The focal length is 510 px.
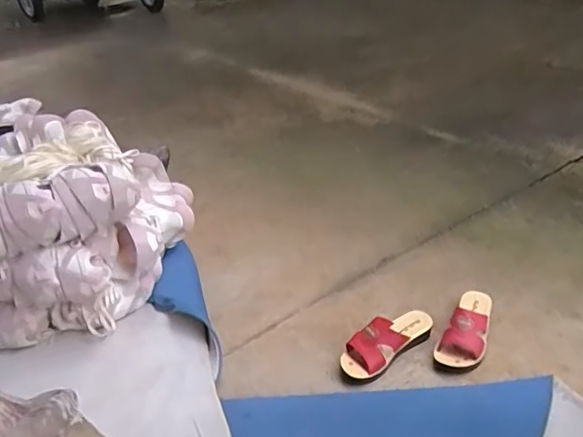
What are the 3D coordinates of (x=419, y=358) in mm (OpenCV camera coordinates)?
(258, 283, 1026)

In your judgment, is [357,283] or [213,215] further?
[213,215]

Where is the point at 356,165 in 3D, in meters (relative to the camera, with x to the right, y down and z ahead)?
(0.226, -0.185, 1.771)

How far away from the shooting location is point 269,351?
3.525 feet

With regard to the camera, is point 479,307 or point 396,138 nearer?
point 479,307

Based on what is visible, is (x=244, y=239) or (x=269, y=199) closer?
(x=244, y=239)

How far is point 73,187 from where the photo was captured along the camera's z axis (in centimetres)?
102.2

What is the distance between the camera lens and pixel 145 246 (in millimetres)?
1102

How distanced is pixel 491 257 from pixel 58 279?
1020 millimetres

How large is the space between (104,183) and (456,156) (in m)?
1.225

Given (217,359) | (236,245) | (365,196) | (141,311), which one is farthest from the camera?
(365,196)

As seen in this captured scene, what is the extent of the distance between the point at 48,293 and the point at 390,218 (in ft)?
3.016

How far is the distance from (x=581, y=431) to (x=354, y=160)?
3.804ft

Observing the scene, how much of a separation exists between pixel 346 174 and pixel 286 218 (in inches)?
12.43

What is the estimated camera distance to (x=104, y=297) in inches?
44.96

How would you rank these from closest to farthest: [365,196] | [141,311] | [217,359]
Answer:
[217,359], [141,311], [365,196]

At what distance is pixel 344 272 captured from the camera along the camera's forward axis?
4.123 ft

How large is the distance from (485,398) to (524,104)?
4.757 ft

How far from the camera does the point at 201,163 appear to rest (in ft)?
6.133

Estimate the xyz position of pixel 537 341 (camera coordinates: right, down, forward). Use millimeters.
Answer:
(500, 251, 1031)

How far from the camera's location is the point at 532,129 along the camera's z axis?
74.59 inches

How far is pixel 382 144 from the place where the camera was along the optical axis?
6.247 ft

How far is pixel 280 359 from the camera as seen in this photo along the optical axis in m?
1.052
